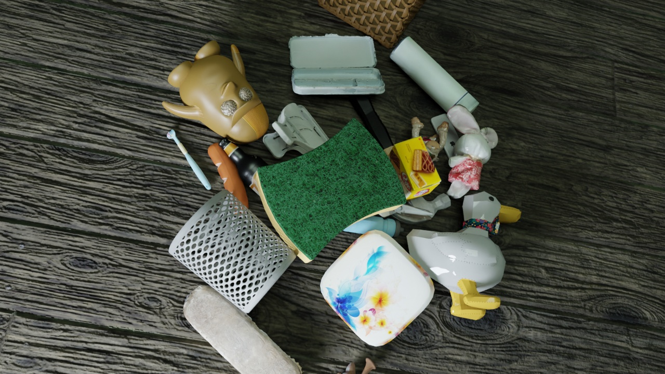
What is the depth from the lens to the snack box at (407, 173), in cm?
98.4
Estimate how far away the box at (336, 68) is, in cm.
109.1
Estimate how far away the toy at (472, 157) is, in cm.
104.3
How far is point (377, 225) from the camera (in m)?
0.98
